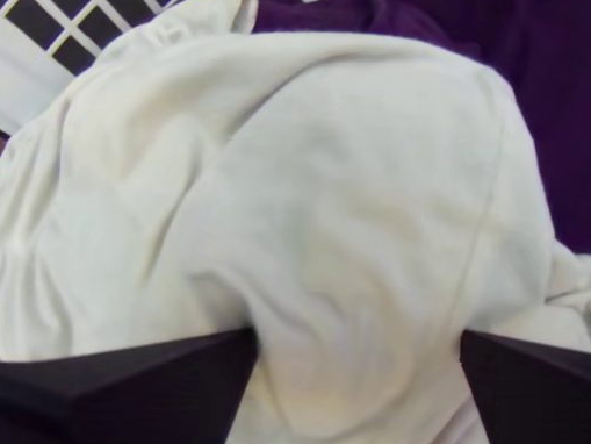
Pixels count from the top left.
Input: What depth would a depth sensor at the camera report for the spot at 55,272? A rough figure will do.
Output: 12 cm.
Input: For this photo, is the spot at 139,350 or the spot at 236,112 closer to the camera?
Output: Pretty sure it's the spot at 139,350.
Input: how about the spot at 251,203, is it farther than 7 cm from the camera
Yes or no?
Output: Yes.
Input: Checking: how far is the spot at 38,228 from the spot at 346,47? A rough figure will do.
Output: roughly 12 cm
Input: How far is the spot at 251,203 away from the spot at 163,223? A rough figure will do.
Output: Roughly 3 cm in a straight line.
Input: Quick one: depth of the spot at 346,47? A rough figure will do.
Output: Approximately 10 cm.
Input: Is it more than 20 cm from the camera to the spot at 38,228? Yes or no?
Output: No.
